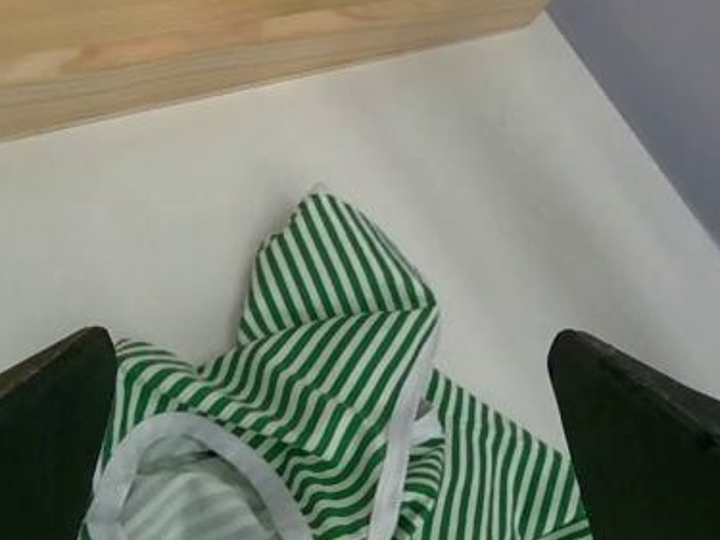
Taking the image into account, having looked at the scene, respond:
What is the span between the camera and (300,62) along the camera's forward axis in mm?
529

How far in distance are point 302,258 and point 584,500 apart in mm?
315

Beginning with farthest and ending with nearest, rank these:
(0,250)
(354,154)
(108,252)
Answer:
(354,154) > (108,252) > (0,250)

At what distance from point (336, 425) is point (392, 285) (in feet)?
0.37

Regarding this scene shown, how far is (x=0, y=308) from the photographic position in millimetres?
369

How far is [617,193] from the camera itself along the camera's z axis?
68.0cm

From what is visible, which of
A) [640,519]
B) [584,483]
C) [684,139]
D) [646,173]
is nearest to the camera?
[640,519]

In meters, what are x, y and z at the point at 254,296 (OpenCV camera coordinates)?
(-0.060, 0.015, 0.427)

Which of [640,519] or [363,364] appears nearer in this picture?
[640,519]

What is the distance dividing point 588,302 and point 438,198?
5.74 inches

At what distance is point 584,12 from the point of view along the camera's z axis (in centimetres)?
82.2

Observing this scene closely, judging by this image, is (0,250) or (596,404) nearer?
(596,404)

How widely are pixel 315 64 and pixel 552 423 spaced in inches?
11.96

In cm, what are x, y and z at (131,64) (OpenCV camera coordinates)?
(-13.0, -11.7, 41.9)

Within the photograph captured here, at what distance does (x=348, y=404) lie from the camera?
36.8cm

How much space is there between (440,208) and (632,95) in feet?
1.24

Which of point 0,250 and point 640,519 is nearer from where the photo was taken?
point 640,519

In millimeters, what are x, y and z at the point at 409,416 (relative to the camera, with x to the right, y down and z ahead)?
(26, 75, 387)

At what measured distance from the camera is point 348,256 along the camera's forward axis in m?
0.44

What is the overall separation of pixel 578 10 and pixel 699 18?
0.438 ft

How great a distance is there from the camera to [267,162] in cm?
49.7

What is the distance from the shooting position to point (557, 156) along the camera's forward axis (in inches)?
26.08

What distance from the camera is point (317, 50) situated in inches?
20.90
